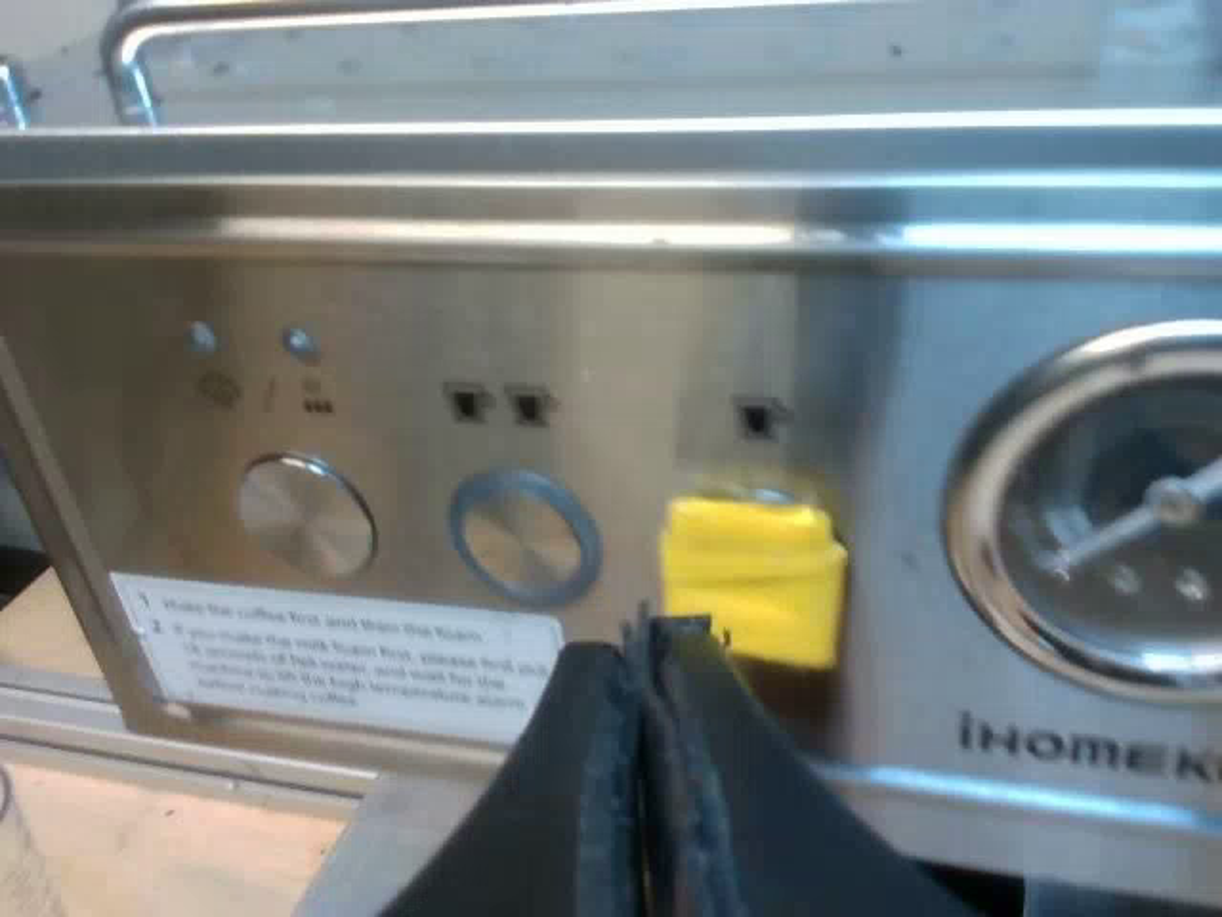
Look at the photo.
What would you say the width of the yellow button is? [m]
0.021 metres.

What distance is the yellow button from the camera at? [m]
0.134 metres.

